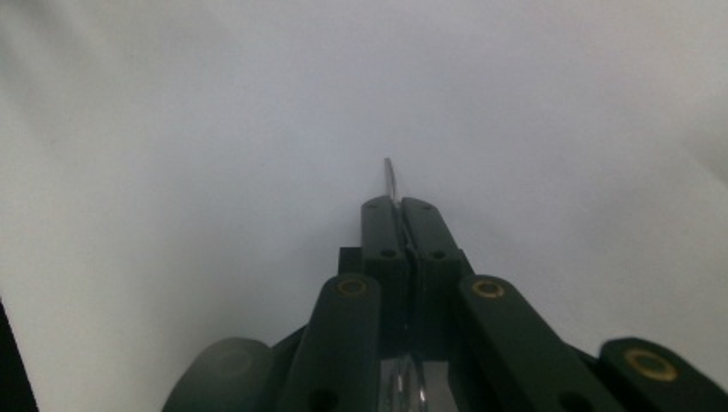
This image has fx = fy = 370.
From the look of it, the thin metal strip @ 390,179 is 12.1 cm from the camera.
The distance between the camera and the point at 217,229 comes out to 12.3 cm.
Along the camera's viewing axis, the point at 279,78 is 13.4 cm out.
In camera coordinates, the point at 306,296 has a depth of 11.5 cm.
Relative to the camera, the point at 649,330 sits at a depth of 10.2 cm.
The z-distance from the camera to the point at 193,352 is 11.4 cm.
The point at 560,241 sits 11.0 cm from the camera.
